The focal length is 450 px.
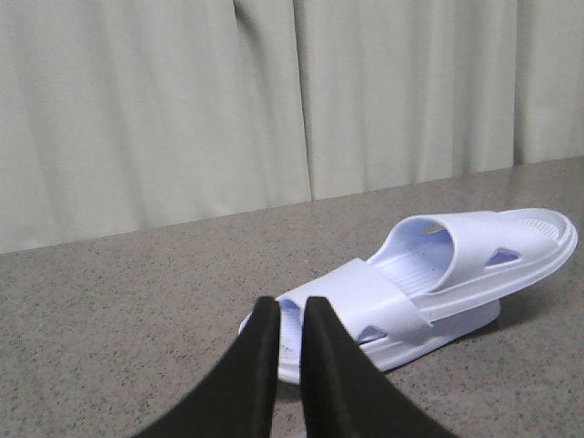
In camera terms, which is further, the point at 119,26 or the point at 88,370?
the point at 119,26

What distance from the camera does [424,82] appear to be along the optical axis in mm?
695

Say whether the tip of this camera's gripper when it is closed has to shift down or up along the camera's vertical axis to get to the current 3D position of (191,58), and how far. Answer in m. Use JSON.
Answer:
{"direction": "up", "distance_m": 0.213}

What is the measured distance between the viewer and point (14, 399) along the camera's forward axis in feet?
1.10

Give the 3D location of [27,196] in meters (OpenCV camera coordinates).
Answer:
(-0.319, -0.005, 0.547)

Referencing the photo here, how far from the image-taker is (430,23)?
2.174ft

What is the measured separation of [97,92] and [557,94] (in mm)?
735

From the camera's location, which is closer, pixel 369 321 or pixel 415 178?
pixel 369 321

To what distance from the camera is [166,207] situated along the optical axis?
0.63 metres

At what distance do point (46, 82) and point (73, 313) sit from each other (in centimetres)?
26.7

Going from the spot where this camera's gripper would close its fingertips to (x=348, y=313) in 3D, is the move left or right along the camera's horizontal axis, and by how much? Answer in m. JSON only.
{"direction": "right", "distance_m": 0.041}

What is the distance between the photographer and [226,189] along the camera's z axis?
0.64 metres

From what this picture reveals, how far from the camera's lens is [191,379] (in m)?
0.35

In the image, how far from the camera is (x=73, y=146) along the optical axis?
0.55 metres

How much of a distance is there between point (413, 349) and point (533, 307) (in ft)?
0.50

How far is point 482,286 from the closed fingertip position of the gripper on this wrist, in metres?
0.27

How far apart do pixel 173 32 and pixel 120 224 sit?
0.26 metres

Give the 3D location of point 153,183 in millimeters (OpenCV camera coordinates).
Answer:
(-188, -23, 612)

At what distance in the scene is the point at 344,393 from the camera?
0.07 metres

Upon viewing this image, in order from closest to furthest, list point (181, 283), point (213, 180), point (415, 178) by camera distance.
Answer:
1. point (181, 283)
2. point (213, 180)
3. point (415, 178)

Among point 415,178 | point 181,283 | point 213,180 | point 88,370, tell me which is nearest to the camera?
point 88,370

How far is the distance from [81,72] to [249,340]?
1.762ft

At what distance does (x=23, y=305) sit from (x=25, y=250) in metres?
0.14

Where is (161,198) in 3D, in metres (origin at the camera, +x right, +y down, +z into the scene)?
(-0.180, -0.003, 0.622)

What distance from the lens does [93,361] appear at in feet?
1.22

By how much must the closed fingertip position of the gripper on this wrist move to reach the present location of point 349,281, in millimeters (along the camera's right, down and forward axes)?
(46, 32, 247)

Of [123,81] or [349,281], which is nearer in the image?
[349,281]
